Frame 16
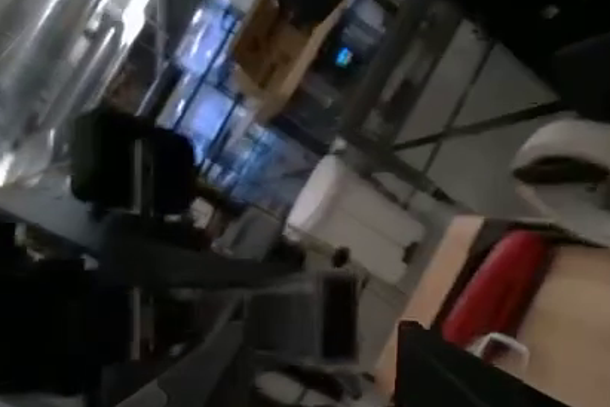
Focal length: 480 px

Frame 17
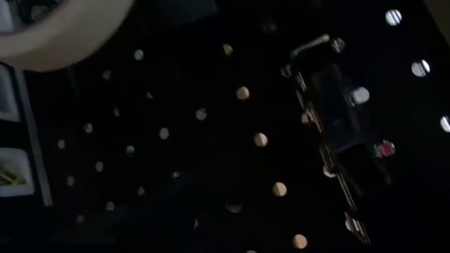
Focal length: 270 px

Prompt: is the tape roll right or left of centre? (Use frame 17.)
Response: left

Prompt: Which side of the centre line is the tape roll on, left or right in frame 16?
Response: right

